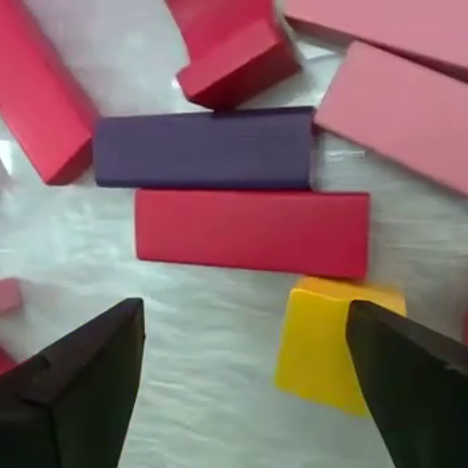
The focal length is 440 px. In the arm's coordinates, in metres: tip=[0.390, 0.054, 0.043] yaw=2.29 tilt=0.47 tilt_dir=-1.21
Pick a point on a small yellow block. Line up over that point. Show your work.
Small yellow block: at (317, 377)
Where the gripper would land: (298, 274)
Offset right in the picture ≈ 0.014 m
Offset up in the picture ≈ -0.019 m
Picture right, in the arm's axes = (cos(yaw), sin(yaw)) = (cos(2.29), sin(2.29)) = (-0.659, 0.752)
Picture up, in the arm's axes = (-sin(yaw), cos(yaw)) = (-0.752, -0.659)
Move = offset right · picture right + offset up · picture up = 0.014 · (-0.659, 0.752) + (-0.019) · (-0.752, -0.659) = (0.005, 0.023) m
New position = tip + move = (0.390, 0.054) + (0.005, 0.023) = (0.395, 0.077) m
Distance to move = √(0.005² + 0.023²) = 0.024 m
Lined up before moving (within 0.02 m)? 0.024 ≥ 0.02, so no
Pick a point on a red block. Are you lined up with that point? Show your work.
Red block: at (278, 232)
Where the gripper would land: (298, 274)
Offset right in the picture ≈ -0.003 m
Offset up in the picture ≈ 0.016 m
Picture right, in the arm's axes = (cos(yaw), sin(yaw)) = (cos(2.29), sin(2.29)) = (-0.659, 0.752)
Picture up, in the arm's axes = (-sin(yaw), cos(yaw)) = (-0.752, -0.659)
Move = offset right · picture right + offset up · picture up = -0.003 · (-0.659, 0.752) + 0.016 · (-0.752, -0.659) = (-0.010, -0.013) m
New position = tip + move = (0.390, 0.054) + (-0.010, -0.013) = (0.380, 0.041) m
Distance to move = √((-0.010)² + (-0.013)²) = 0.016 m
Lined up (within 0.02 m)? 0.016 < 0.02, so yes
